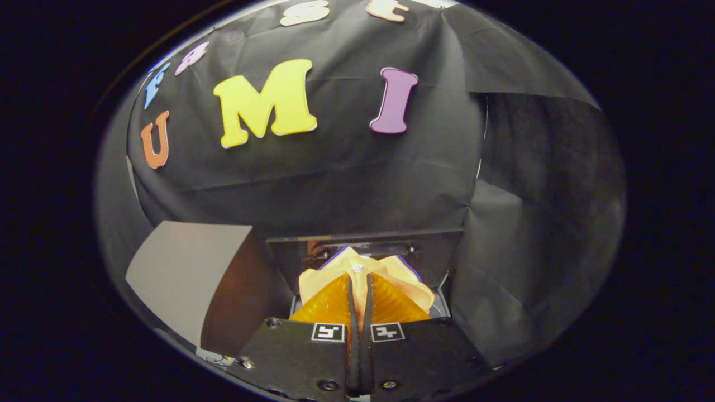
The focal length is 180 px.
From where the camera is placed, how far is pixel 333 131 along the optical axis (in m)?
0.550

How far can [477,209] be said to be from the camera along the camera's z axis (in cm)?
59.5

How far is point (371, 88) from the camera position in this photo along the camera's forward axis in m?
0.473

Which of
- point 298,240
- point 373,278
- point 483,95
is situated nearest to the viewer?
point 373,278

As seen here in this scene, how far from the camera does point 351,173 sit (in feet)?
2.168

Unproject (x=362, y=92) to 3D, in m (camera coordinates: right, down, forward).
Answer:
(0.001, -0.413, 0.480)

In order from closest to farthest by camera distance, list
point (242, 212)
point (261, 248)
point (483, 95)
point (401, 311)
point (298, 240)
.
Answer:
point (401, 311) → point (298, 240) → point (261, 248) → point (483, 95) → point (242, 212)

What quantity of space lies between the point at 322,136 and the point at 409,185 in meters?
0.396

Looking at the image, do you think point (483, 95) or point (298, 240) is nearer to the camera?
point (298, 240)

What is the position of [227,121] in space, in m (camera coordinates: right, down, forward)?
(-0.471, -0.326, 0.424)

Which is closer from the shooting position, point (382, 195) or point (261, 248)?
point (261, 248)

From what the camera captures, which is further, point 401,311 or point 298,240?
point 298,240

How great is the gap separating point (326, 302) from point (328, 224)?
0.701 m

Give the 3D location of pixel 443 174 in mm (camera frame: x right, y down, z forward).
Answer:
(305, -126, 625)

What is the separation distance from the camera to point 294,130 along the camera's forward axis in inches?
20.18

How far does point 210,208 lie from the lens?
605 millimetres

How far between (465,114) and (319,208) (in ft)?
2.313

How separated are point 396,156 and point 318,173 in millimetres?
299

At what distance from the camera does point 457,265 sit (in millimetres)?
698

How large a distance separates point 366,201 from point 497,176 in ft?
1.776

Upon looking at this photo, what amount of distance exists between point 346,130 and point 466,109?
0.441 metres

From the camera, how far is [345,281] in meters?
0.122

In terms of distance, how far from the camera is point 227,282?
194mm
